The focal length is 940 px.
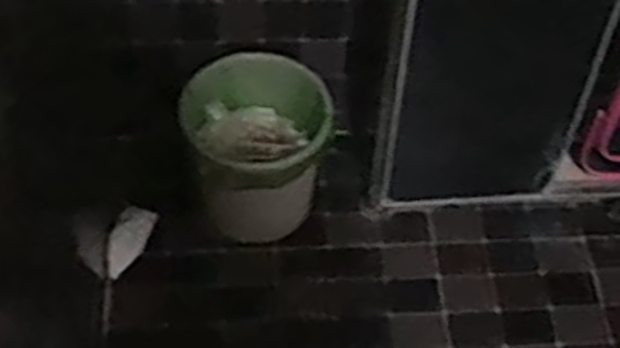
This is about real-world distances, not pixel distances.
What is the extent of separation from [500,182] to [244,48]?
1.786 feet

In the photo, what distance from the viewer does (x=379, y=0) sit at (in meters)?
1.62

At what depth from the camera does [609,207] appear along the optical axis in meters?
1.82

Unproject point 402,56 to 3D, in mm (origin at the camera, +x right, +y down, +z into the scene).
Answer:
(152, -193, 1535)

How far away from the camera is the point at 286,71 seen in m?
1.72

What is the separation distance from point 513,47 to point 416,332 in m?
0.53

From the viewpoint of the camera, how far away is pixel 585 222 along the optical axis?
1.82 m

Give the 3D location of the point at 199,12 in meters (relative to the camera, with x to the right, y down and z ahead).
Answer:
(-0.192, -0.285, 1.655)

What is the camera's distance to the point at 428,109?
1.63m

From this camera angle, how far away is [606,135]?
1.73 metres

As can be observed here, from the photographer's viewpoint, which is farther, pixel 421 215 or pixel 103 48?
pixel 421 215

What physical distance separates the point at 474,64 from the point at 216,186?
20.56 inches

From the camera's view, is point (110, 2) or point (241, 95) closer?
point (110, 2)

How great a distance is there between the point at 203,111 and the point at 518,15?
581mm

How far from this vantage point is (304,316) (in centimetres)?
166.3

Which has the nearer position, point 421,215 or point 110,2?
point 110,2

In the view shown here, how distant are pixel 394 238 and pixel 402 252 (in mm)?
36

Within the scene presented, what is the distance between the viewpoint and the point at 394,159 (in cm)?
168.2

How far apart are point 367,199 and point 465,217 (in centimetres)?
19.7

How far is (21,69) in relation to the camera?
5.123ft

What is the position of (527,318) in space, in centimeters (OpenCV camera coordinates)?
(39.9, 26.5, 170.0)
